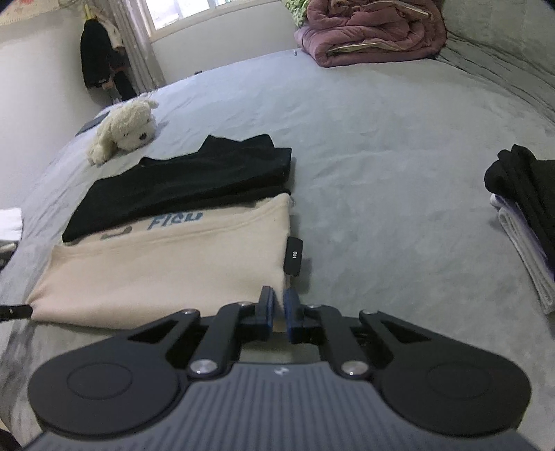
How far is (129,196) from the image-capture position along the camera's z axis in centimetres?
35.9

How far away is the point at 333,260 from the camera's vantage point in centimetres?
21.7

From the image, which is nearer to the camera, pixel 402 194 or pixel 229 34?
pixel 402 194

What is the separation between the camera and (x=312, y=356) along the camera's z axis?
0.163m

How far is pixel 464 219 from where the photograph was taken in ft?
0.689

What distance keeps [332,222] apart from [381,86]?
44.7cm

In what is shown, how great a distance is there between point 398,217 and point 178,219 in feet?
0.805

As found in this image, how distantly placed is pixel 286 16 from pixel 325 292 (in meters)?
2.525

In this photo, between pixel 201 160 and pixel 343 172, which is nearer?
pixel 343 172

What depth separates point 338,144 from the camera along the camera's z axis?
348 millimetres

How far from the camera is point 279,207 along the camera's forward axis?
250 mm

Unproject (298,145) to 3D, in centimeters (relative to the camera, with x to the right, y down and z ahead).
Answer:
(2.7, -12.7, 36.8)

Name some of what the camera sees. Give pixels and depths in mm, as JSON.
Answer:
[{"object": "black garment", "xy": [194, 184], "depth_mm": 330}]

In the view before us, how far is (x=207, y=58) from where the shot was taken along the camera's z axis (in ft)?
6.772

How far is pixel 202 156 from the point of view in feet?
1.241

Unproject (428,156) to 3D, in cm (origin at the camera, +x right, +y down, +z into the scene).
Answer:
(19.5, -9.7, 28.8)

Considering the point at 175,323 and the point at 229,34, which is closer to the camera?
the point at 175,323

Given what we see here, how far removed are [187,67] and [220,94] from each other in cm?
200.8
